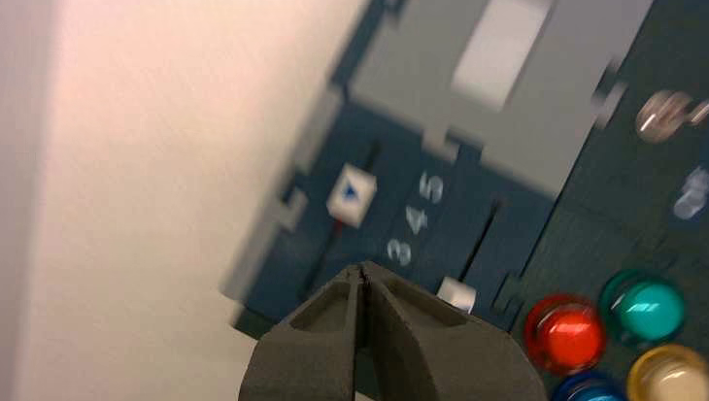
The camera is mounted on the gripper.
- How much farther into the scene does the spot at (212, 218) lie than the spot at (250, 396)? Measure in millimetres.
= 194
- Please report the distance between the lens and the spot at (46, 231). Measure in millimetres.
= 257
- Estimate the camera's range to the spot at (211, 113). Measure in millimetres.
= 266
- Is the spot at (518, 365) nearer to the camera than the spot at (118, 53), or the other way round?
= spot at (518, 365)
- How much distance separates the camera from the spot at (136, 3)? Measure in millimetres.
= 270
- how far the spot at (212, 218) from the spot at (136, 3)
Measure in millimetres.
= 151
